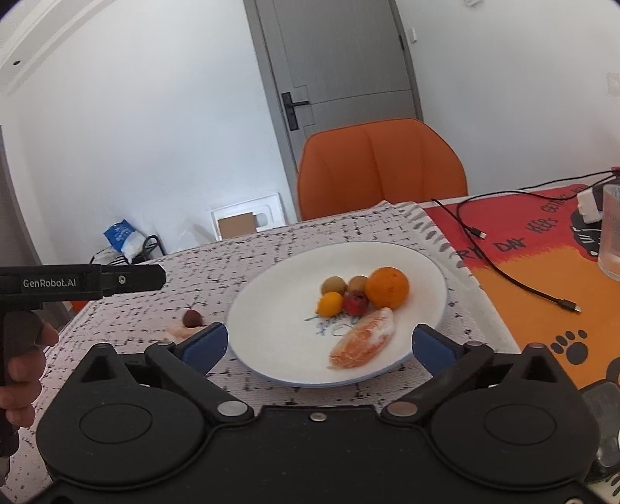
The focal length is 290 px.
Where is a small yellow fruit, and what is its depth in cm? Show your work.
Position in the image: (329, 304)
Edges: (327, 318), (333, 291)
Apparent span = √((333 - 327)² + (318 - 291)²) = 28 px
Physical span ≈ 2.7 cm
Depth = focal length · physical span / apparent span = 290 · 2.7 / 28 = 28.0 cm
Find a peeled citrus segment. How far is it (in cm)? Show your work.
Position in the image: (362, 344)
Edges: (351, 329), (377, 355)
Apparent span = √((377 - 351)² + (355 - 329)²) = 37 px
Physical span ≈ 3.0 cm
Depth = focal length · physical span / apparent span = 290 · 3.0 / 37 = 23.5 cm
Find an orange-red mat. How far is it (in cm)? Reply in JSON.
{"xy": [542, 278], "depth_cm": 25.9}
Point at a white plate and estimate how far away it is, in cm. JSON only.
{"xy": [279, 348], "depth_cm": 25.9}
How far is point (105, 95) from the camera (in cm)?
137.4
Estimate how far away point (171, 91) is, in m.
1.438
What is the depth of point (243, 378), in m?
0.240
